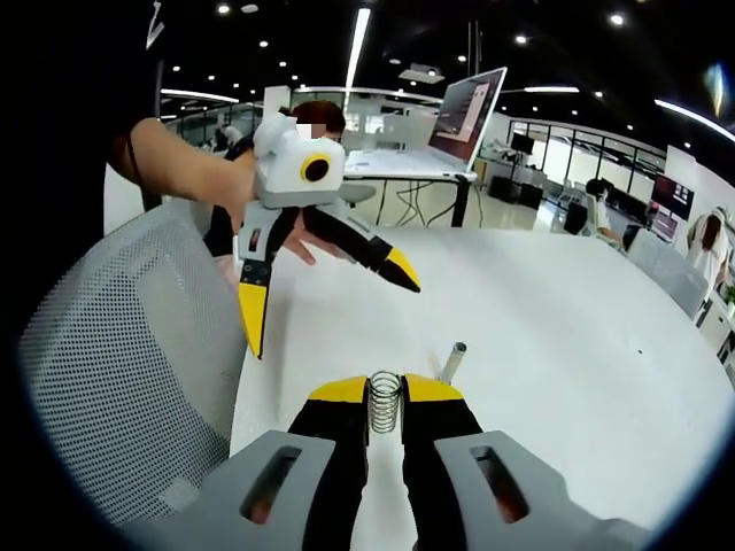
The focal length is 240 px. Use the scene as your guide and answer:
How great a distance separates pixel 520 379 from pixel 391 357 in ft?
0.492

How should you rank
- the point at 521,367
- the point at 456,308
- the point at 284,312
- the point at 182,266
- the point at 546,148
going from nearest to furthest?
the point at 182,266, the point at 521,367, the point at 284,312, the point at 456,308, the point at 546,148

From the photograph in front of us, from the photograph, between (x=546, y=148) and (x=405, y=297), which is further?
(x=546, y=148)

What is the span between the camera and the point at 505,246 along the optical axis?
52.9cm

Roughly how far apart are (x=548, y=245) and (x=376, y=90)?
560.0cm

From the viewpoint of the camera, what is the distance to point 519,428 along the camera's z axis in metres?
0.166

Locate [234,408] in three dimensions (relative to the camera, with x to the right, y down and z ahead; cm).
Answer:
(-14.1, 13.5, 18.3)

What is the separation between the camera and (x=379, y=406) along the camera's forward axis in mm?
112

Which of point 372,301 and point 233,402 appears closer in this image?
point 233,402

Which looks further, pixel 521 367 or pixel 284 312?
pixel 284 312

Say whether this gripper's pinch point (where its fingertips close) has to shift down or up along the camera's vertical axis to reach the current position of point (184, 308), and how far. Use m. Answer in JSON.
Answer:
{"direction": "up", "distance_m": 0.027}

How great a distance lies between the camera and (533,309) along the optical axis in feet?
1.070

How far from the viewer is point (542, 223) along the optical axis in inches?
138.71

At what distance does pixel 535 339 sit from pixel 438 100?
234.41 inches

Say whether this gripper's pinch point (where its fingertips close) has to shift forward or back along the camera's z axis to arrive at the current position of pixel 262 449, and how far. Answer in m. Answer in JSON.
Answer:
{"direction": "back", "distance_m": 0.077}

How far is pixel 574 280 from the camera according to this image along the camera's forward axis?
16.35 inches

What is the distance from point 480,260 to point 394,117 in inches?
207.62

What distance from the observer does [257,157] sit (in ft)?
0.580

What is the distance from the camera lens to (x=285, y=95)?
12.835 feet

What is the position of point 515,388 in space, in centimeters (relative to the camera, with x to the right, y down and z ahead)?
(14.7, 12.5, 20.8)

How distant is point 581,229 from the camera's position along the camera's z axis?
10.257 ft

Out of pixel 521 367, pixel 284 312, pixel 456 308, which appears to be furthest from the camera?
pixel 456 308

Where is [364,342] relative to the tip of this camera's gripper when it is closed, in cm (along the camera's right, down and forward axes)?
(-1.8, 1.6, 13.5)

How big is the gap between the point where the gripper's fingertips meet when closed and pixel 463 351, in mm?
91

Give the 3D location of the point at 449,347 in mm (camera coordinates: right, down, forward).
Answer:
(82, 86, 261)

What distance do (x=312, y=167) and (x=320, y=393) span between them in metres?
0.168

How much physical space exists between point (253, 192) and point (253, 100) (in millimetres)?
5869
